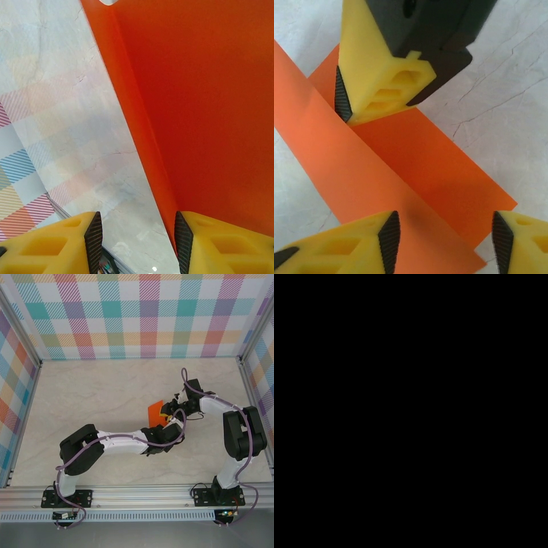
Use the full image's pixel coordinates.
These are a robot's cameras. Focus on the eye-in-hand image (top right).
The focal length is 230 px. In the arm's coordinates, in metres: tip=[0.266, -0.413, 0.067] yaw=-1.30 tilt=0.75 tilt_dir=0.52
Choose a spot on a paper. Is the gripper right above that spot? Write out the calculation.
Paper: pixel (436, 165)
Going straight down, the gripper lands at: (448, 221)
Offset right in the picture ≈ -0.015 m
Offset up in the picture ≈ 0.030 m
Picture right, in the arm's axes = (cos(yaw), sin(yaw)) = (cos(-1.30), sin(-1.30)) = (0.267, -0.964)
Picture up, in the arm's axes = (-sin(yaw), cos(yaw)) = (0.964, 0.267)
Move = offset right × picture right + offset up × picture up = -0.015 × (0.267, -0.964) + 0.030 × (0.964, 0.267) = (0.025, 0.022) m
New position = tip + move = (0.266, -0.413) + (0.025, 0.022) = (0.291, -0.391) m
Distance to move = √(0.025² + 0.022²) = 0.033 m
Lined up (within 0.02 m)? 0.033 ≥ 0.02, so no
